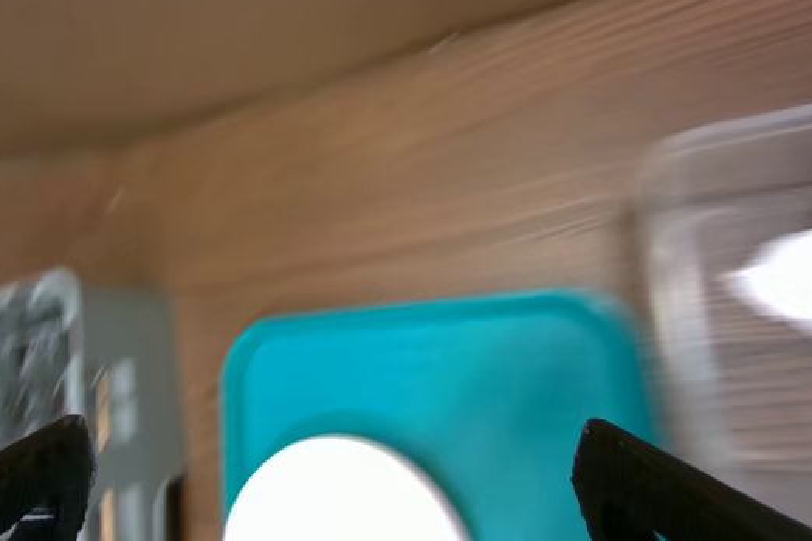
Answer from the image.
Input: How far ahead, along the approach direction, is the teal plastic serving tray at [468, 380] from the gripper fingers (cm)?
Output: 21.0
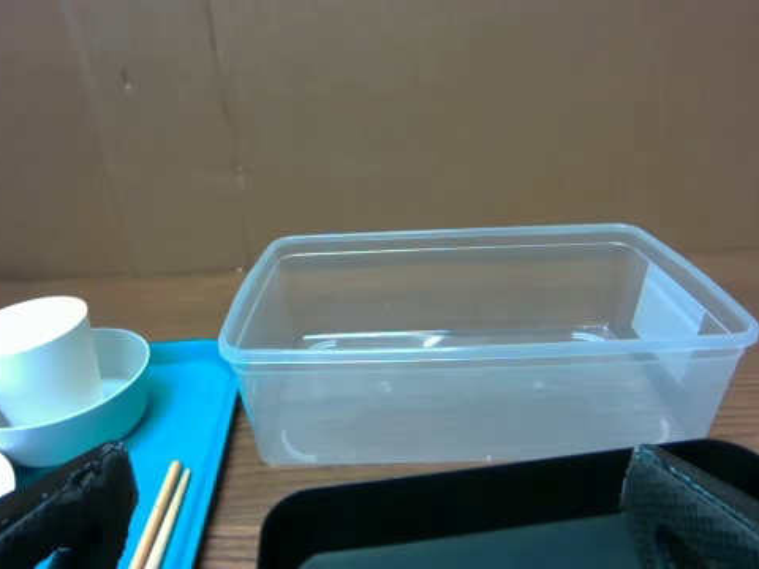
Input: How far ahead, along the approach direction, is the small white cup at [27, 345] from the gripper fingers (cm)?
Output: 22.5
